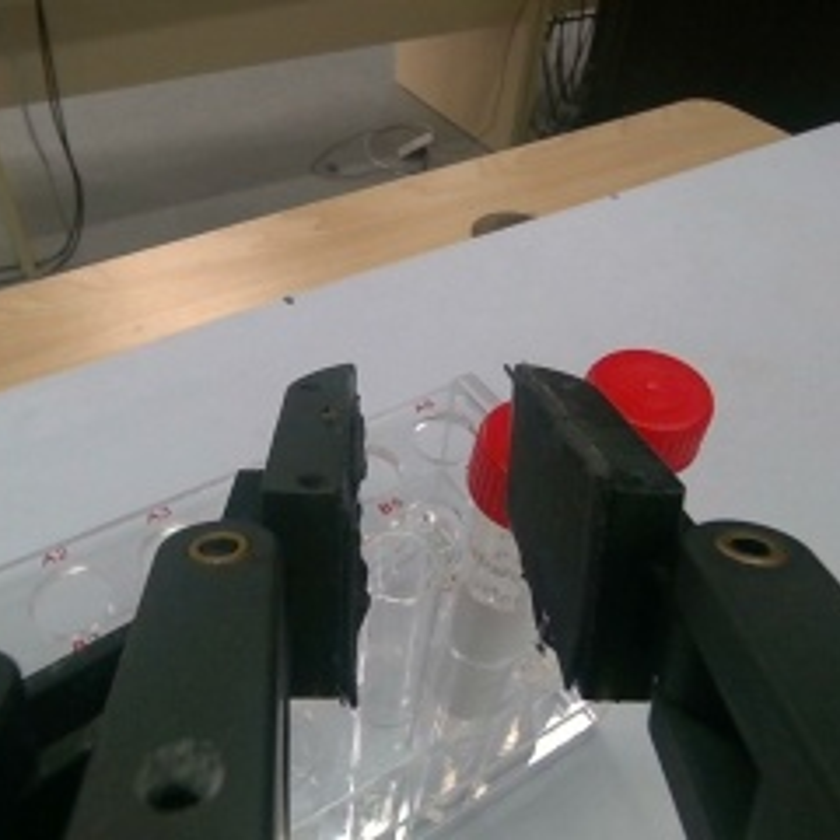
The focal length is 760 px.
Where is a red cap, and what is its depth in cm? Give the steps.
Position in the image: (652, 386)
Endpoints: (619, 350), (699, 438)
Apparent span = √((699 - 619)² + (438 - 350)²) = 119 px
Actual span ≈ 2.0 cm
Distance = focal length · actual span / apparent span = 760 · 2.0 / 119 = 12.8 cm
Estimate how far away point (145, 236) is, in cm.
165.0
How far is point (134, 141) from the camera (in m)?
1.965
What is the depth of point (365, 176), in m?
1.848
